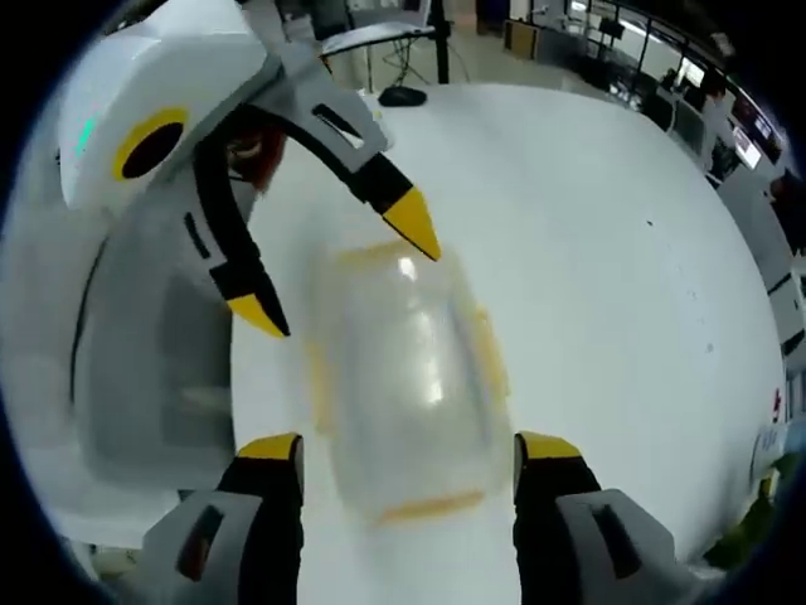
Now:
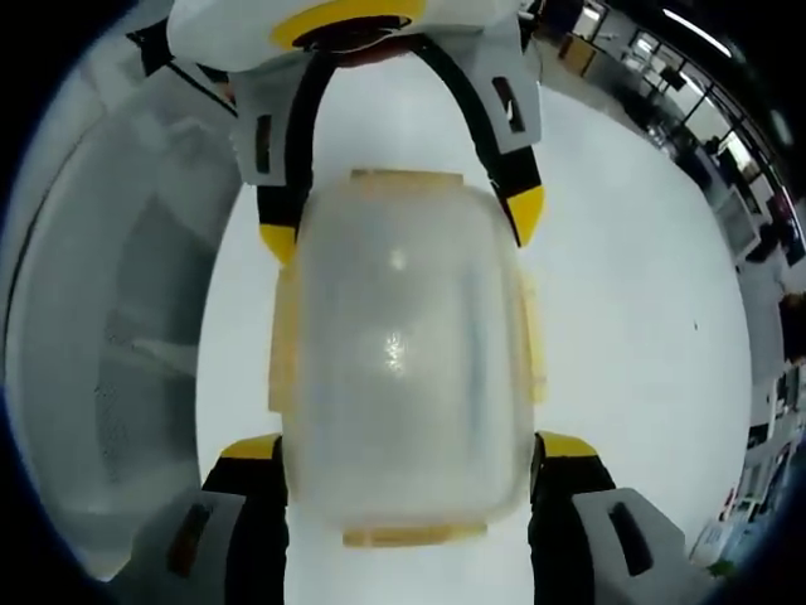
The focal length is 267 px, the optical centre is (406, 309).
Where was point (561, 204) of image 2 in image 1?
[474, 164]
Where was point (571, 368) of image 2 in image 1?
[499, 266]
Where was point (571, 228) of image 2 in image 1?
[484, 177]
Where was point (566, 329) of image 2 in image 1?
[487, 241]
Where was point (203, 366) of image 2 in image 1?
[238, 326]
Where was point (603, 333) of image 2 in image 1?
[528, 238]
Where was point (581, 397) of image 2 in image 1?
[517, 286]
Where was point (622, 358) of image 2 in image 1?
[556, 254]
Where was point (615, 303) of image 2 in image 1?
[537, 216]
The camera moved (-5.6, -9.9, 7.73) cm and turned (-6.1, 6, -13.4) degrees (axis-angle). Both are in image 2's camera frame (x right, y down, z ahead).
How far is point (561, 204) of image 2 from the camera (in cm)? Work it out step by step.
Same point in image 1: (474, 164)
Lens distortion: too large to triangulate
Depth ≈ 23.5 cm
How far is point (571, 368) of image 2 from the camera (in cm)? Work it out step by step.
Same point in image 1: (499, 266)
Lens distortion: too large to triangulate
Depth ≈ 18.4 cm
